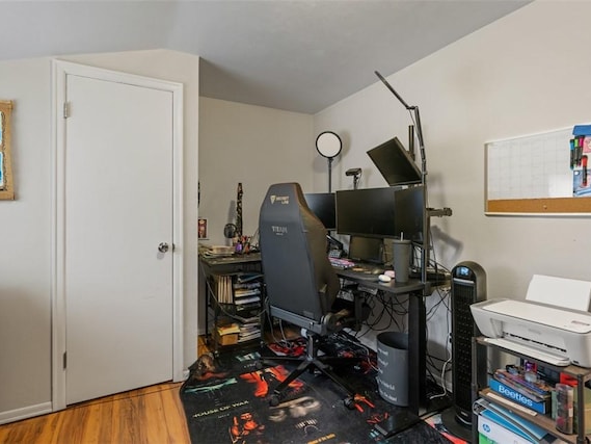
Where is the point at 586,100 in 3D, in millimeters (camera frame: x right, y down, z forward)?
(1355, -567, 1525)

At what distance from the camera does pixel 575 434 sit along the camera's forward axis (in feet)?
3.90

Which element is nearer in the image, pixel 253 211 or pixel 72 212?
pixel 72 212

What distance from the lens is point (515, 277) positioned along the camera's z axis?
5.87ft

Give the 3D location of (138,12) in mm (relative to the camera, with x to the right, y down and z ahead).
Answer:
(-847, -1125, 1647)

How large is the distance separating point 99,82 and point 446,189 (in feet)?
7.78

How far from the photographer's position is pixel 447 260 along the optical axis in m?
2.18

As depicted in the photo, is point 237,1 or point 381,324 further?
point 381,324

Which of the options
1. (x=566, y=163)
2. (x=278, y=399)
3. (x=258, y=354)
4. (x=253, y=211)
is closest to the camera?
(x=566, y=163)

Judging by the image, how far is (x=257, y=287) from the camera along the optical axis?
276 cm

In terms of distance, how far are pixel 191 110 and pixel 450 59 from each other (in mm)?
1805

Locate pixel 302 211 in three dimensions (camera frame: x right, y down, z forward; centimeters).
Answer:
(4, -6, 183)

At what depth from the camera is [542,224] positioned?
1.68m

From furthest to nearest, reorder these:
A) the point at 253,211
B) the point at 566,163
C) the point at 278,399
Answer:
the point at 253,211
the point at 278,399
the point at 566,163

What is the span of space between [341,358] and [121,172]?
6.64ft

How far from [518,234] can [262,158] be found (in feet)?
7.76

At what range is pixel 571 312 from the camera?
4.45 feet

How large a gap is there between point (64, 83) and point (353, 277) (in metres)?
2.10

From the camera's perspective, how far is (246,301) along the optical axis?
270 centimetres

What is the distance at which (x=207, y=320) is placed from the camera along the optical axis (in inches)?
113

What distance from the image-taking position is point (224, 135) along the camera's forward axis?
124 inches

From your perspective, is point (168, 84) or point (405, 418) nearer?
point (405, 418)

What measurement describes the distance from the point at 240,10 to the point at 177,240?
4.84ft
